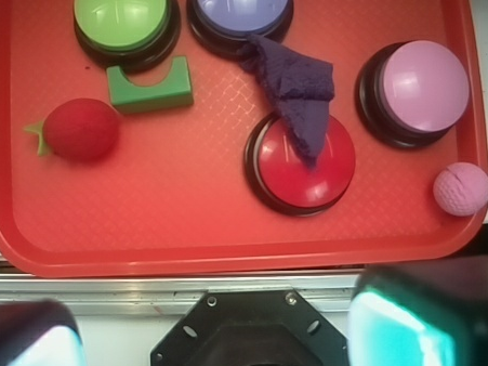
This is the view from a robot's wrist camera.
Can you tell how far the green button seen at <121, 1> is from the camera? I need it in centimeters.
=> Somewhere near 25.7 centimeters.
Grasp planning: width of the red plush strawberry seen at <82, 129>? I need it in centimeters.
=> I'd estimate 4.3 centimeters.
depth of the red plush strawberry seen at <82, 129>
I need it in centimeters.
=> The camera is 24.8 centimeters from the red plush strawberry seen at <82, 129>.
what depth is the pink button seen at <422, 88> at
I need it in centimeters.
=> Approximately 25.6 centimeters.
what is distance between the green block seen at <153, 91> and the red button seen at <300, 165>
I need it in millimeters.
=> It comes to 118 millimeters.
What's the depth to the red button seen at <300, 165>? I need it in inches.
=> It's 10.0 inches away.
